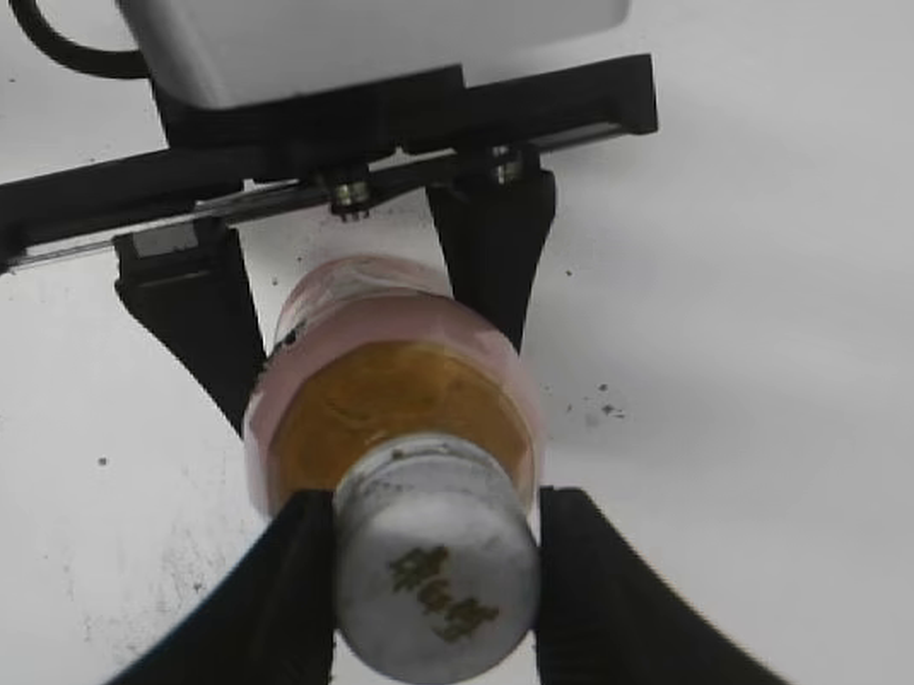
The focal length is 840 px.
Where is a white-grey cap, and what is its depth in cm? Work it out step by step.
Position in the image: (438, 554)
Opposite edges: (437, 434), (437, 684)
Span in the image = 684 - 434 = 250 px
Actual span ≈ 3.1 cm
Distance = focal length × actual span / span in the image = 840 × 3.1 / 250 = 10.4 cm
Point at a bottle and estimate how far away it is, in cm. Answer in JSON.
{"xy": [393, 402], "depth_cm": 13.7}
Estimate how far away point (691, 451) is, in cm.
35.7
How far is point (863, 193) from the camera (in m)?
0.351
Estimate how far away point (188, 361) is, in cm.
18.5
